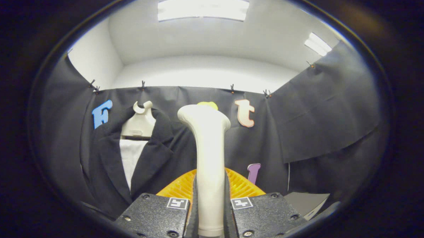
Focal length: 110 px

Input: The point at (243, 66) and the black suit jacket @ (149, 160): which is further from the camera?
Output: The point at (243, 66).
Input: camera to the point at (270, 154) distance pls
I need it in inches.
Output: Roughly 32.5 inches.
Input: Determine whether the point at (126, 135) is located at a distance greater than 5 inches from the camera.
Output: Yes.
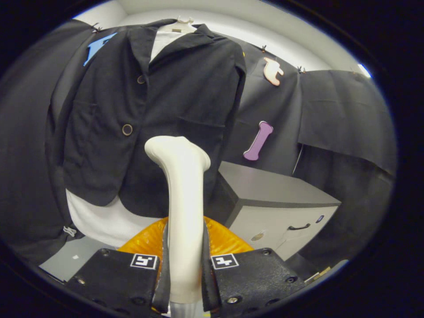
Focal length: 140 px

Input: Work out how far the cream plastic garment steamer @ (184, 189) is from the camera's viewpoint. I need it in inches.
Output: Roughly 4.6 inches.
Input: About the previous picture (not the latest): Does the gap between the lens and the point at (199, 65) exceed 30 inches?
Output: Yes.
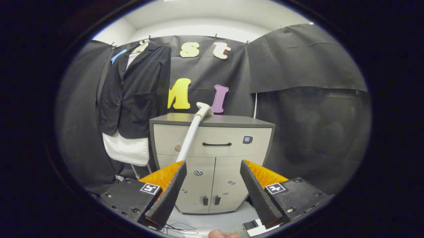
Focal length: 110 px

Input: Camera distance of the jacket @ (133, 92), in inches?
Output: Roughly 15.2 inches.
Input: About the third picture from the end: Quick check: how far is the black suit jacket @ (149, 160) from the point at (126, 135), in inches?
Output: Roughly 4.5 inches.
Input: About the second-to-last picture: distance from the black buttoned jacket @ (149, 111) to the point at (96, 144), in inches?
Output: Roughly 5.4 inches.
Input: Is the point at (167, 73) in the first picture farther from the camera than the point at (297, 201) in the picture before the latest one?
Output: Yes.
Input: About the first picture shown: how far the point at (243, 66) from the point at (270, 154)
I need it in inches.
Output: Roughly 61.3 inches.
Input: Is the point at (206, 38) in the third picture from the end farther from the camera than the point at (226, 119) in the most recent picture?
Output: Yes.
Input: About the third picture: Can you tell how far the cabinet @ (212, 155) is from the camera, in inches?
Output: Roughly 16.5 inches.
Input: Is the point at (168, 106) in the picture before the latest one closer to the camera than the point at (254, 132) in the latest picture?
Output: Yes.
